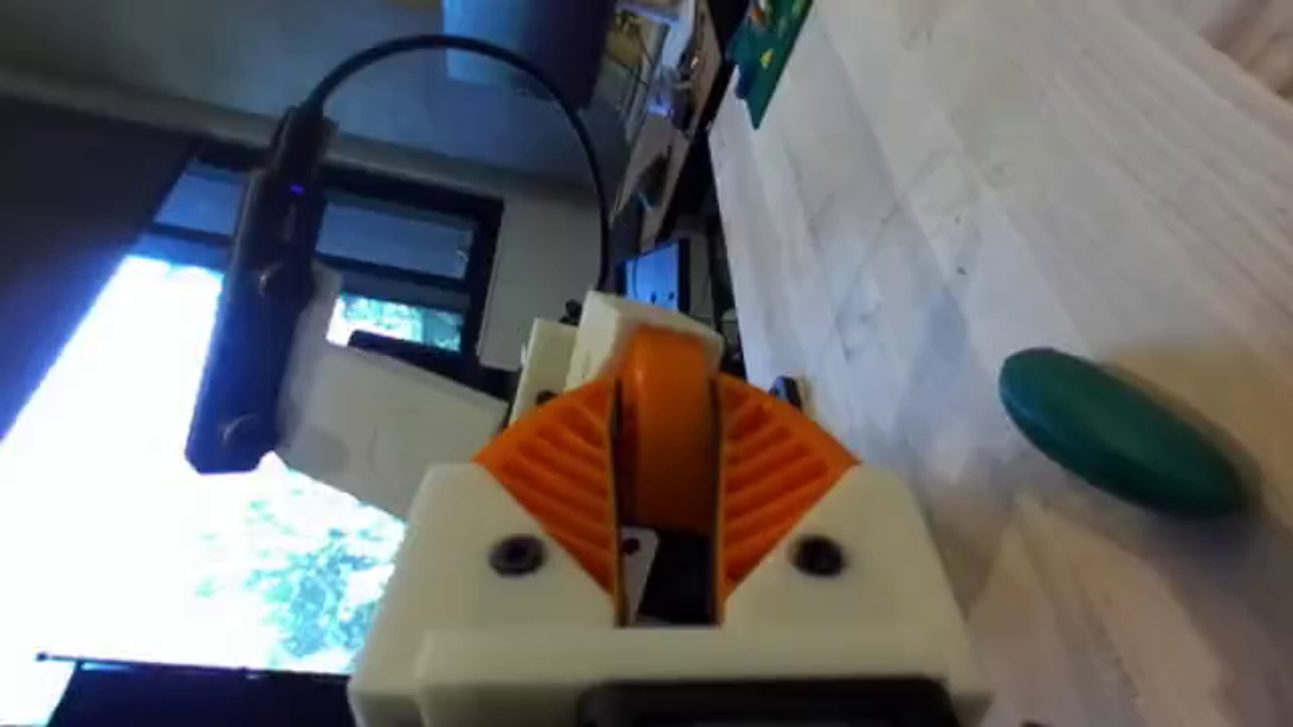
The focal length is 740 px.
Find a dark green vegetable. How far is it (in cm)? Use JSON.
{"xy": [1122, 427], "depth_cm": 21.5}
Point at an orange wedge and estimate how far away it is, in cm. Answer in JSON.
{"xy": [667, 429], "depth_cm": 15.1}
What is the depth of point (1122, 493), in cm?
21.7
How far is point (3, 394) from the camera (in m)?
2.31
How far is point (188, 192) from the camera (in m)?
3.07
